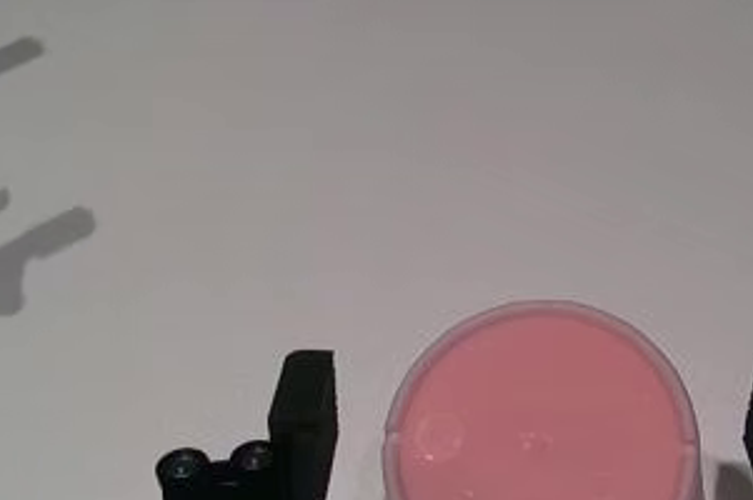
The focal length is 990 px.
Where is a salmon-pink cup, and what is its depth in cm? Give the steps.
Position in the image: (541, 443)
Opposite edges: (386, 439), (696, 445)
Apparent span = √((696 − 386)² + (445 − 439)²) = 310 px
Physical span ≈ 5.1 cm
Distance from the camera = focal length × physical span / apparent span = 990 × 5.1 / 310 = 16.3 cm
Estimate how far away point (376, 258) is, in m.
0.280
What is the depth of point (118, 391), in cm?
27.1
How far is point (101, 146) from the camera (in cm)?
31.2
